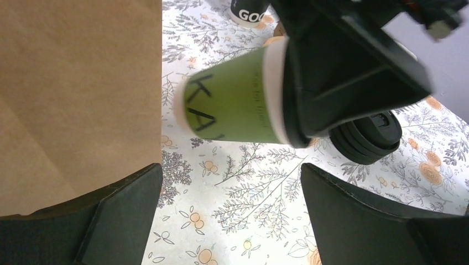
If the robot picked up the flowered cloth at (x=229, y=215), it would carry it to the brown bag at (x=77, y=99) by moving it to the left in the frame.
Pushing the flowered cloth at (x=229, y=215) to the brown bag at (x=77, y=99) moves it, in depth from the camera, closer
Vertical direction in the photo, the brown bag at (x=77, y=99) to the flowered cloth at (x=229, y=215): down.
